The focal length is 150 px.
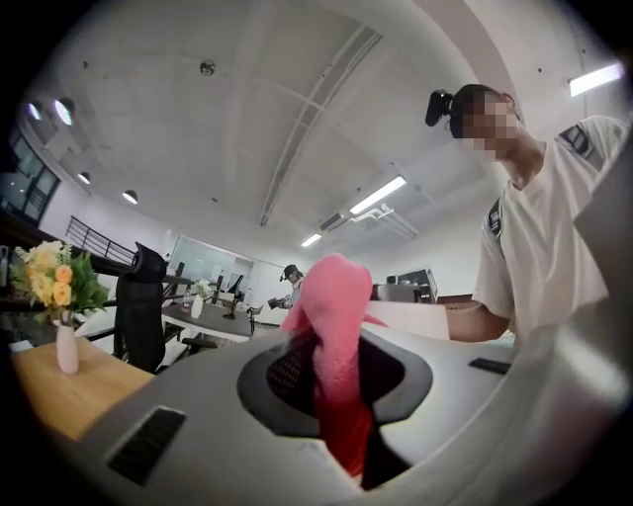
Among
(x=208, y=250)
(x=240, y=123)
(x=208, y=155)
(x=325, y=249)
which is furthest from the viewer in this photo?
(x=325, y=249)

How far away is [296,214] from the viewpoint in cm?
433.1

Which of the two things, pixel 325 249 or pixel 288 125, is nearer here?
pixel 288 125

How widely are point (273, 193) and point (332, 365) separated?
3.945 meters

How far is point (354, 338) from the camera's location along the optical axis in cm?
8.1

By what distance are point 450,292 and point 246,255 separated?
5431 millimetres

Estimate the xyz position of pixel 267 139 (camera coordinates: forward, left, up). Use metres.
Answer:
(2.244, 1.067, 1.985)

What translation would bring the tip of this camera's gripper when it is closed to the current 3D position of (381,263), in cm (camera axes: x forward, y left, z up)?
(364.1, -141.4, -31.4)

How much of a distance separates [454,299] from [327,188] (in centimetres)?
313.9

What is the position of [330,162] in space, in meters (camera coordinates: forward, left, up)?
(2.526, -0.078, 1.601)

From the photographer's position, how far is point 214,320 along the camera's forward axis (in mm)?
1090

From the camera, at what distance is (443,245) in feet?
8.056

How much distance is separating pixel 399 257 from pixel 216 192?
5383 mm

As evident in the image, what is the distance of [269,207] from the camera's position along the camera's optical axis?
3973 mm

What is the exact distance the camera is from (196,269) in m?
3.712

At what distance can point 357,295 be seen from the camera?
8.7cm

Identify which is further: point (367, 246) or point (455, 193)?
point (367, 246)

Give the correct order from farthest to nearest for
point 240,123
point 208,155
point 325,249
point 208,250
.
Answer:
point 325,249 → point 208,250 → point 208,155 → point 240,123

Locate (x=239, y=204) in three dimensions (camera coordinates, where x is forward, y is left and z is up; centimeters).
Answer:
(426.4, 276.0, 144.5)

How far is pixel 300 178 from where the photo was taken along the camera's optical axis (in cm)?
300.1

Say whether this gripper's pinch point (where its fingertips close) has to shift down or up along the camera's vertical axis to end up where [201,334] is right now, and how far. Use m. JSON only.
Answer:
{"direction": "down", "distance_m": 0.599}

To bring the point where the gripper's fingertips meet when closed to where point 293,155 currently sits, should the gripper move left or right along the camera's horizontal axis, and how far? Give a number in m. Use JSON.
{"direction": "left", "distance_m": 0.623}

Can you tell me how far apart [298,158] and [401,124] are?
174.4 centimetres

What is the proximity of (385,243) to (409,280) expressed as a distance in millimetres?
3820

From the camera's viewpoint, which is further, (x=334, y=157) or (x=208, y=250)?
(x=208, y=250)

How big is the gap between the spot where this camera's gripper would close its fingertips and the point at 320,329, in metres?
0.029

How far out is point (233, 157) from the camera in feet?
8.598
